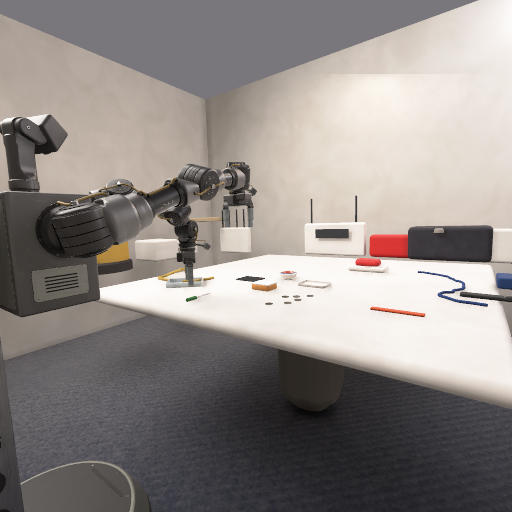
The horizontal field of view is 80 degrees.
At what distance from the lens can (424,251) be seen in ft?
7.12

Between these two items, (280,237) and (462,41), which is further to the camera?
(280,237)

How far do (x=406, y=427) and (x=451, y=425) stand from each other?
237 millimetres

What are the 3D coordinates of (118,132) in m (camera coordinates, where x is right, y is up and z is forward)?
(-1.477, 1.327, 3.257)

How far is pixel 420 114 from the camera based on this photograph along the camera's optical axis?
277.0cm

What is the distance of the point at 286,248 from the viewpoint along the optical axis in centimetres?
376.0

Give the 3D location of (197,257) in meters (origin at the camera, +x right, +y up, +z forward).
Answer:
(-0.823, -0.021, 4.263)

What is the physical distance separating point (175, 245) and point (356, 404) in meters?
1.91

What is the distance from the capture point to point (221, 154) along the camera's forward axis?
419.6cm

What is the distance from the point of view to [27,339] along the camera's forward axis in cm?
266.6

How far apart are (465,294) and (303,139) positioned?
8.972 ft

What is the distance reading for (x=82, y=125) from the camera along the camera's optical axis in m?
2.96

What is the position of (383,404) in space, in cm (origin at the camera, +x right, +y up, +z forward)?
(74.7, -87.0, 177.7)

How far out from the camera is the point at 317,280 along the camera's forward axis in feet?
5.25

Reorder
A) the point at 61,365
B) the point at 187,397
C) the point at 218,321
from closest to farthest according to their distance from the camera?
the point at 218,321, the point at 187,397, the point at 61,365

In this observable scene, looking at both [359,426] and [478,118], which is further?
[478,118]

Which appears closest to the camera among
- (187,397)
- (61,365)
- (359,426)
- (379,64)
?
(359,426)

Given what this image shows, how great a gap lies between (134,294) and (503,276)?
5.394ft

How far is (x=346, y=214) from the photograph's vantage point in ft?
10.74

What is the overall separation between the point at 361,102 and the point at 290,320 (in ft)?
9.44

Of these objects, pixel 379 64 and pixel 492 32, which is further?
pixel 379 64

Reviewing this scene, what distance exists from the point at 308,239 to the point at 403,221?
0.99m

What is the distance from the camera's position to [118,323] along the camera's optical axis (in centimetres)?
334.8
